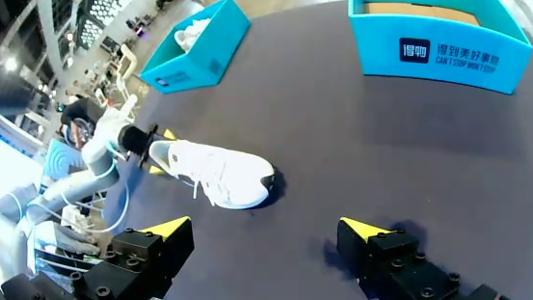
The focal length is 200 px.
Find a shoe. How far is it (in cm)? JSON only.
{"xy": [236, 179], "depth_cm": 31.6}
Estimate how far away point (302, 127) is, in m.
0.38
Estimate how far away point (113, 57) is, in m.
5.29
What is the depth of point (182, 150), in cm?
37.6
